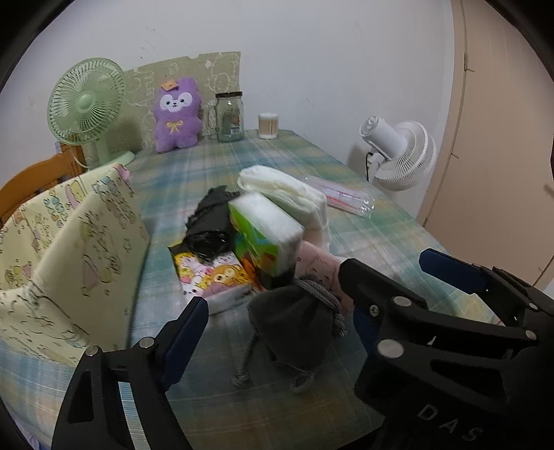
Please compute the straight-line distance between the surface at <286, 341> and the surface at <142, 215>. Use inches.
approximately 10.1 in

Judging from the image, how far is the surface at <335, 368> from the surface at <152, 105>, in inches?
approximately 28.6 in

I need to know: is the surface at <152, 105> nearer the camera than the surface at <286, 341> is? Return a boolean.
false

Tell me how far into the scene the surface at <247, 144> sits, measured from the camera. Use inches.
approximately 19.1 in

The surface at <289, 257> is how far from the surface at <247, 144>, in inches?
approximately 17.6 in

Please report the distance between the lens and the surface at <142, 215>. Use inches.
approximately 9.8 in

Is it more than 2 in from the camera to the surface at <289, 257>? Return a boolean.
true

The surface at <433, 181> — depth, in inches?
approximately 37.2 in

